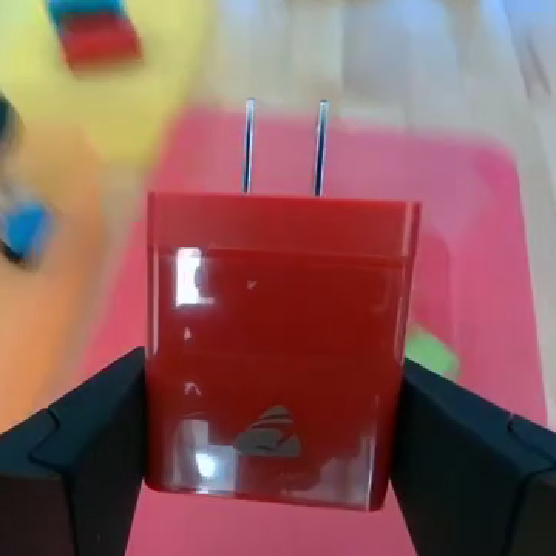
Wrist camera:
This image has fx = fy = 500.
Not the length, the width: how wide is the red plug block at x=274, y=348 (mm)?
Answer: About 44 mm across.
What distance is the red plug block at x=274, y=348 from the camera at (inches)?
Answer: About 3.3 in.
